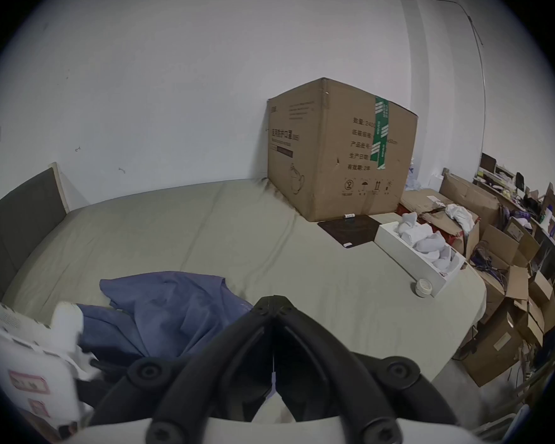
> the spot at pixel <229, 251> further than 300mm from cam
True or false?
True.
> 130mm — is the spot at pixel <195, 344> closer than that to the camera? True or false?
False.
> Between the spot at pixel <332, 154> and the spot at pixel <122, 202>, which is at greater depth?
The spot at pixel <122, 202>.
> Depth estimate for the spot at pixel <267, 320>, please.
Approx. 82mm.
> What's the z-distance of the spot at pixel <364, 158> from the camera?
Approx. 585mm.
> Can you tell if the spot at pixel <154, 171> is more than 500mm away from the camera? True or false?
True.
